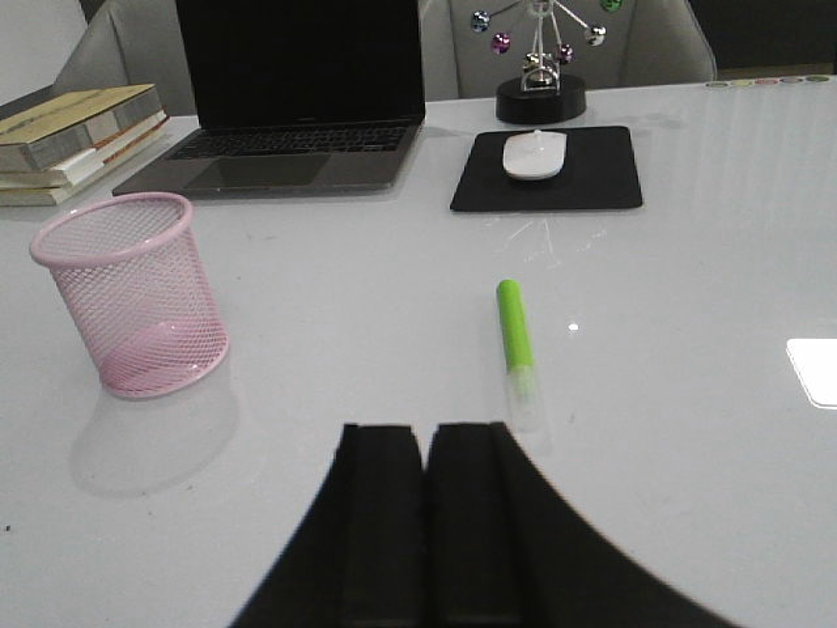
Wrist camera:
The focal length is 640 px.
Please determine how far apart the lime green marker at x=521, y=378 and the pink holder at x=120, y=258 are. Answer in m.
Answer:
0.229
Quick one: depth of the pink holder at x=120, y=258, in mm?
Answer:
345
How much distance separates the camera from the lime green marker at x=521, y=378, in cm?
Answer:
37.0
